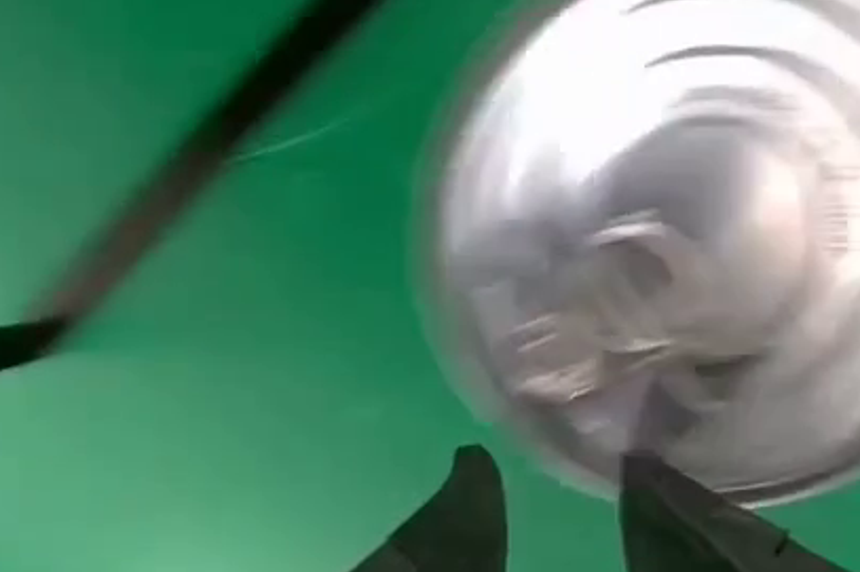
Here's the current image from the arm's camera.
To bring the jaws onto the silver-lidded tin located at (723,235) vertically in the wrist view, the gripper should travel 1.4 inches up.
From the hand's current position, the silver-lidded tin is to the right.
